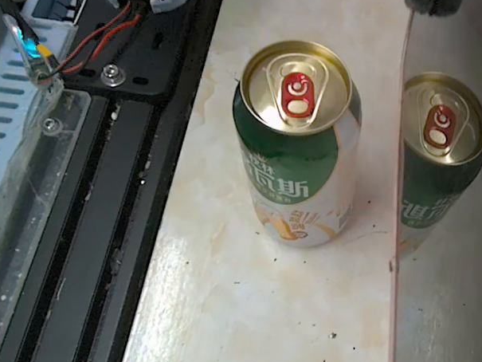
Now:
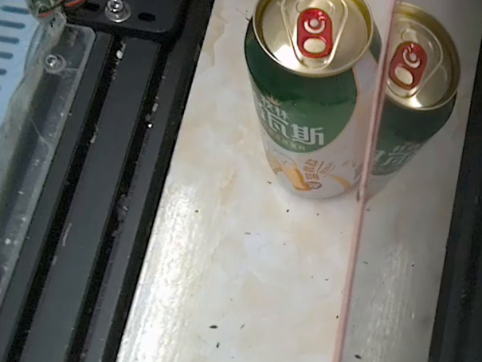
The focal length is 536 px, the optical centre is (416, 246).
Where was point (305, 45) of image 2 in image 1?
[289, 106]
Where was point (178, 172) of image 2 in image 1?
[170, 226]
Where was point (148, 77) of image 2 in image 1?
[141, 137]
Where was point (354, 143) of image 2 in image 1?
[340, 195]
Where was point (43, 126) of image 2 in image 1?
[40, 186]
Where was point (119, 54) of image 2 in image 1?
[113, 116]
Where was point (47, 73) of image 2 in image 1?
[44, 136]
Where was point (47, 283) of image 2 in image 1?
[41, 337]
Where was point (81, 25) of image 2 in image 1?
[78, 90]
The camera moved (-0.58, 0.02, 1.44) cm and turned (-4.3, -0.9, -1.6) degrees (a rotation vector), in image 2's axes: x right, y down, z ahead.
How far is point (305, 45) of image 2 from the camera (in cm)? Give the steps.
In image 1: (289, 106)
Lens distortion: small, but non-square pixels can throw off triangulation
Estimated depth ≈ 24.1 cm
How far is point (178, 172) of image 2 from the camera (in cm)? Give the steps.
In image 1: (170, 226)
Lens distortion: small, but non-square pixels can throw off triangulation
Estimated depth ≈ 33.1 cm
